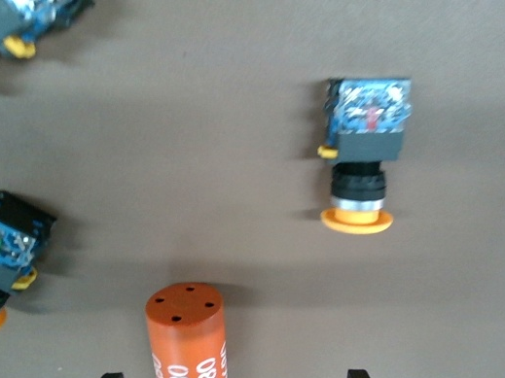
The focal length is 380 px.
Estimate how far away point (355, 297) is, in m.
0.258
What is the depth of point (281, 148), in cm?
20.9
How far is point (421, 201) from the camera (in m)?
0.230
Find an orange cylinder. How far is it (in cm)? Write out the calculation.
Location: (184, 311)
Edge pixels: (153, 358), (225, 350)
Span in the image = sqrt((225 - 153)**2 + (358 - 350)**2) = 72 px
Actual span ~ 4.2 cm
Depth = focal length * actual span / span in the image = 380 * 4.2 / 72 = 22.2 cm
